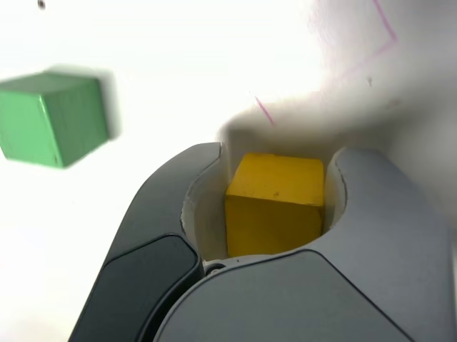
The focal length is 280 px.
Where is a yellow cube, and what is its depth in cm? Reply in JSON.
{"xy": [275, 192], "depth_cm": 11.4}
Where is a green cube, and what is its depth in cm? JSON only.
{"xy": [53, 120], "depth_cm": 13.5}
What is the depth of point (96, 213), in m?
0.217
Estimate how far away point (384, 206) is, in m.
0.071
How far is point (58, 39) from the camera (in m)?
0.153
